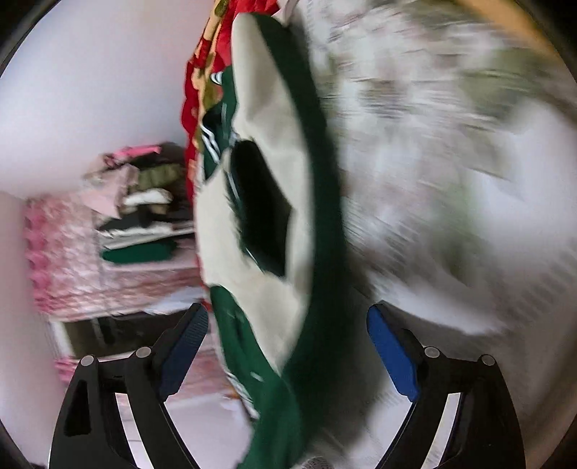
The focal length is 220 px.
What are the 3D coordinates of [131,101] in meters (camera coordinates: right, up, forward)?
(-0.941, 0.824, 0.849)

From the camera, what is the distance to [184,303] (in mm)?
1851

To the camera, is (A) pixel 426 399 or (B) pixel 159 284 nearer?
(A) pixel 426 399

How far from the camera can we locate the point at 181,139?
4.920ft

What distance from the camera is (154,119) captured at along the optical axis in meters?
1.117

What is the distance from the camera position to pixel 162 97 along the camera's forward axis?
0.927m

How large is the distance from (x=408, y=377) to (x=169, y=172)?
1812mm

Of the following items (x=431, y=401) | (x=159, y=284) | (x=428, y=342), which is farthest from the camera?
(x=159, y=284)

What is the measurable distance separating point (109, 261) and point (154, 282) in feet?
1.653

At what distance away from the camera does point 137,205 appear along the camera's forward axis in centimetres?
139.9

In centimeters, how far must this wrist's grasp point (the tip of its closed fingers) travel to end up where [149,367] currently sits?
8.9

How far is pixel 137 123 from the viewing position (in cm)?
108.6

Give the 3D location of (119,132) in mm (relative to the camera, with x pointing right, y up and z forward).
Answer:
(-1227, 781, 1084)

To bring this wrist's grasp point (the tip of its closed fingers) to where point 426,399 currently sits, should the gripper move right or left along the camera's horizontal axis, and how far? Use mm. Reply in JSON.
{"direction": "right", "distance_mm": 40}

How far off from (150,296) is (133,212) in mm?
878

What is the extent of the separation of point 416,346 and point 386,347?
0.054 ft

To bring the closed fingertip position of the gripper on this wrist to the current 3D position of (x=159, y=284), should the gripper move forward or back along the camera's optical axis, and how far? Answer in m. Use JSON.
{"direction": "forward", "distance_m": 1.678}

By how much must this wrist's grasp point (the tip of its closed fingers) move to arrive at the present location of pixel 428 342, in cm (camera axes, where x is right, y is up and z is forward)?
(6.6, -1.2, -4.7)

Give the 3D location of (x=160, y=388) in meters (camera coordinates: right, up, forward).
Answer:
(-0.043, -0.049, 0.052)

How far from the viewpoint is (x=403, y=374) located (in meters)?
0.066

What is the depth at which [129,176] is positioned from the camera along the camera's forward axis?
52.78 inches

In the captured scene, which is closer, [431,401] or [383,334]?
[431,401]

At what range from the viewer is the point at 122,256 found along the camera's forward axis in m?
1.447

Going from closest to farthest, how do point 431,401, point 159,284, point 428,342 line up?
point 431,401, point 428,342, point 159,284

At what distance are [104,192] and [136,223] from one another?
1.373 feet

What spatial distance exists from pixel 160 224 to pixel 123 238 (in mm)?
381
